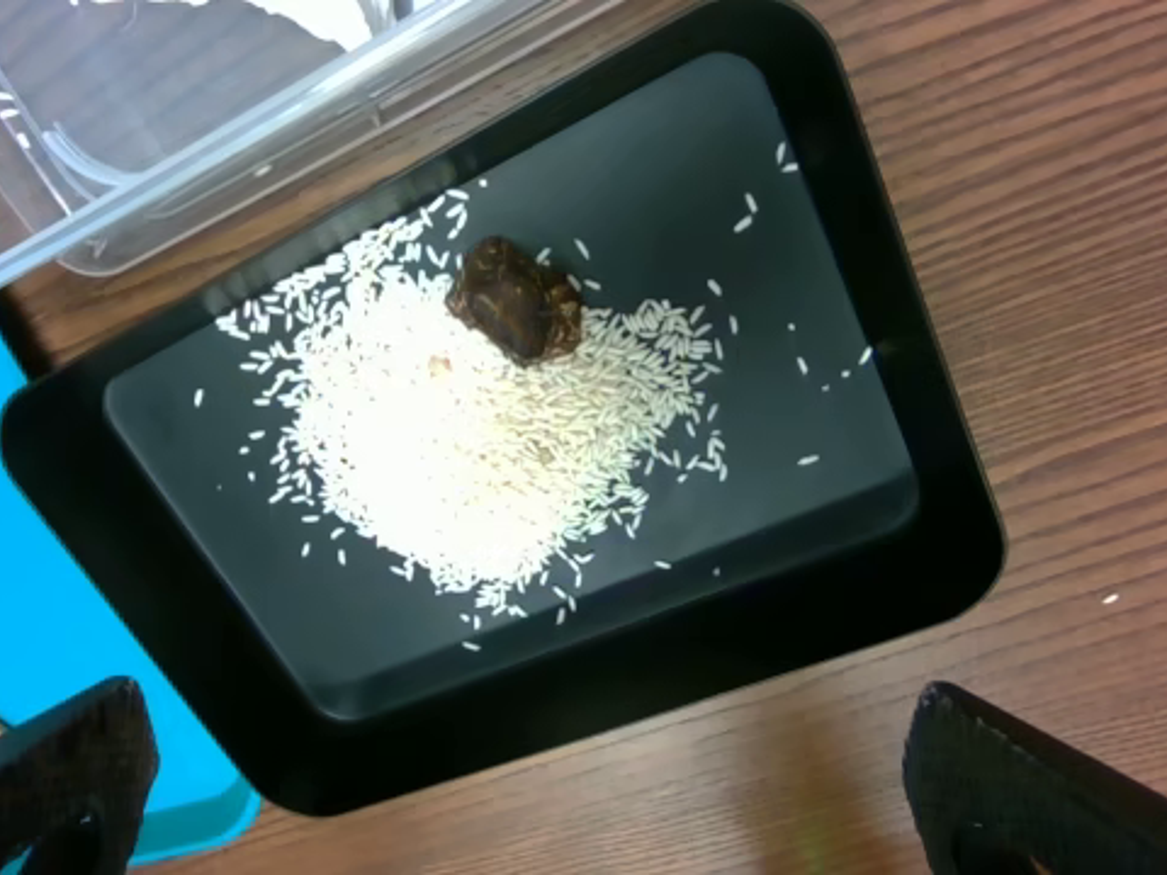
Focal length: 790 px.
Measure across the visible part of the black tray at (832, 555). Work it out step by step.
Physical size ≈ 27.2 cm
Opposite edges: (88, 569), (912, 283)
Size in the image = √((912 - 88)² + (569 - 283)²) = 872 px
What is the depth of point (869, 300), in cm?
23.8
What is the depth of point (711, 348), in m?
0.253
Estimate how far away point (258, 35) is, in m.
0.229
